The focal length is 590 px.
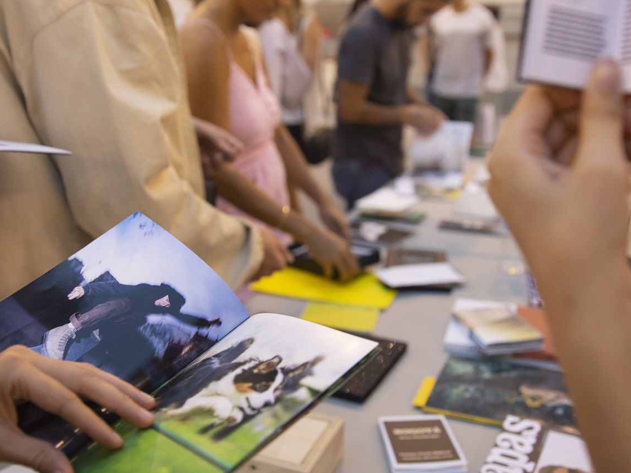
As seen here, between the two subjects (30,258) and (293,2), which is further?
(293,2)

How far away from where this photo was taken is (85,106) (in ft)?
2.91

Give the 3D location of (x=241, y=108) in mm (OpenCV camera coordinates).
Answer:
(-224, -388, 1779)

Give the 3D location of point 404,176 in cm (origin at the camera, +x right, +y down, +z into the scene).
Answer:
(45, -30, 296)

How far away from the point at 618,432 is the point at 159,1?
991 mm

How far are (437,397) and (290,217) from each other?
2.29 ft

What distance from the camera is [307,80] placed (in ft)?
13.2

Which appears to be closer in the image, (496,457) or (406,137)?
(496,457)

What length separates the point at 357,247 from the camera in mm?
1886

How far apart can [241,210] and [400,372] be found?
0.75 meters

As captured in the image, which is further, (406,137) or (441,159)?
(406,137)

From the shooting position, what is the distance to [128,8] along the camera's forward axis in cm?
92

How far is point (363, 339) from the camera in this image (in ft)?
1.95

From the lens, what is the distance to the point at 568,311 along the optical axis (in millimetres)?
396

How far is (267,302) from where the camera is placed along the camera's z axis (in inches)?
60.4

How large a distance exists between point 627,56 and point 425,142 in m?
2.67

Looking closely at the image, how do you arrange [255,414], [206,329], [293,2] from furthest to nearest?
[293,2]
[206,329]
[255,414]

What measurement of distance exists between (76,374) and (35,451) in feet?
0.23

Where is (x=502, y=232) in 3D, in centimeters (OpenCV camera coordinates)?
(72, -2, 228)

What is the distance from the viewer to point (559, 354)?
1.34 ft

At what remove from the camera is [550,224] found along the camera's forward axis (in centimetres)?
40

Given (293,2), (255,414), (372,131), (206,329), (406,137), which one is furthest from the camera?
(406,137)

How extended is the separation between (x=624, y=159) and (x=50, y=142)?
2.66ft
